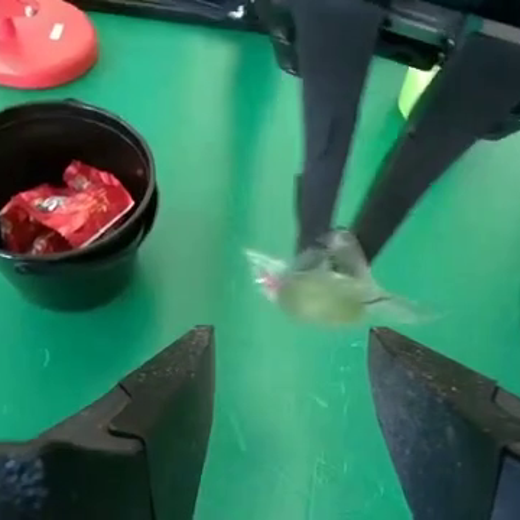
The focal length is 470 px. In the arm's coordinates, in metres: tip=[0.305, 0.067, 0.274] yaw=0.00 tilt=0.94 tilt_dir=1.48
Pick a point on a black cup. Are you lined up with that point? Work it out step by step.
Black cup: pixel (10, 153)
Where the gripper would land if lowered straight down: (217, 502)
Offset right in the picture ≈ -0.183 m
Offset up in the picture ≈ 0.237 m
Picture right, in the arm's axes = (cos(yaw), sin(yaw)) = (cos(0.00), sin(0.00)) = (1.000, 0.000)
Picture up, in the arm's axes = (-sin(yaw), cos(yaw)) = (0.000, 1.000)
Move = offset right × picture right + offset up × picture up = -0.183 × (1.000, 0.000) + 0.237 × (0.000, 1.000) = (-0.183, 0.237) m
New position = tip + move = (0.305, 0.067) + (-0.183, 0.237) = (0.122, 0.304) m
Distance to move = √((-0.183)² + 0.237²) = 0.299 m
Lined up (within 0.02 m)? 0.299 ≥ 0.02, so no
